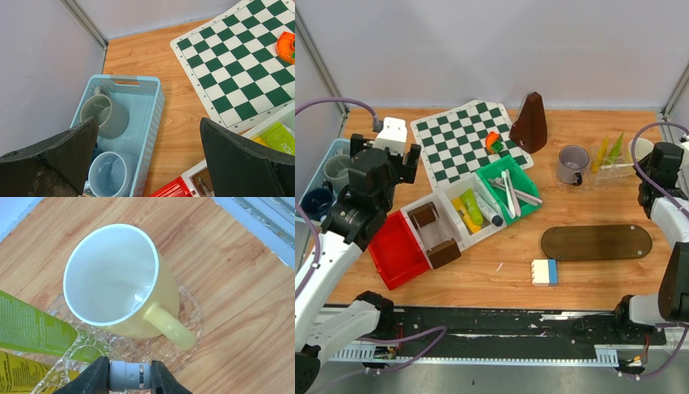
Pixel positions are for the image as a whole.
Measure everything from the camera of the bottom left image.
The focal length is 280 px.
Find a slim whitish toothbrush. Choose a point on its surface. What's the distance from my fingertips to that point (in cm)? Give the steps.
Where the fingertips would meet: pixel (129, 364), depth ≈ 14.9 cm
Slim whitish toothbrush: pixel (128, 376), depth ≈ 13.5 cm
Forward = object depth - fingertip depth = 13.5 - 14.9 = -1.4 cm
Right of the fingertips ≈ 0.0 cm
Down from the fingertips ≈ 0.4 cm
Total distance = √(forward² + right² + down²) = √((-1.4)² + 0.0² + 0.4²) = 1.5 cm
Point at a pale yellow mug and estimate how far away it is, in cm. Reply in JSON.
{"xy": [118, 283], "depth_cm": 27.7}
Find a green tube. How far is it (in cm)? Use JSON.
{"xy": [24, 325], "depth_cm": 20.0}
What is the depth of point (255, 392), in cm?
25.1
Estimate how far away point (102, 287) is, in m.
0.259
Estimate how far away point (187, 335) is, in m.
0.192
